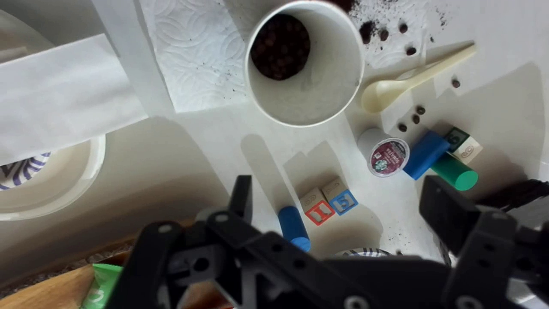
the blue-edged block located at (344, 202)_width (centimetres) ... 3.0
the red-edged letter block located at (319, 212) - width (centimetres) ... 3.1
est. distance the coffee pod located at (388, 157) to the paper cup located at (317, 92) (centimetres) ... 12.9
Distance (the blue cylinder located at (293, 223), the green cylinder located at (454, 169)) (centimetres) ... 20.1
